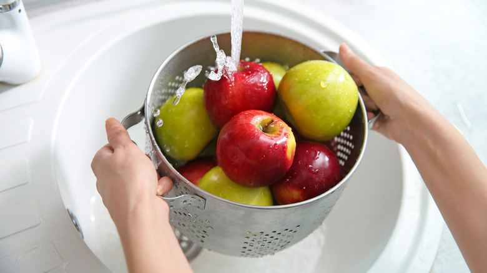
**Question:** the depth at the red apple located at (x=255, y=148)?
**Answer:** Approximately 17.2 inches.

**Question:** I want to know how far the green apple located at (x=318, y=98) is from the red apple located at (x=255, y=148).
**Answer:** About 3.5 inches apart.

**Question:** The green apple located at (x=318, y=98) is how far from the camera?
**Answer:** I'd say 18.9 inches.

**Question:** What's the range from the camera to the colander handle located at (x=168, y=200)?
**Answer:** I'd estimate 16.8 inches.

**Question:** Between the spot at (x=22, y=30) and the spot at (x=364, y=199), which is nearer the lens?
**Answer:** Closer: the spot at (x=22, y=30)

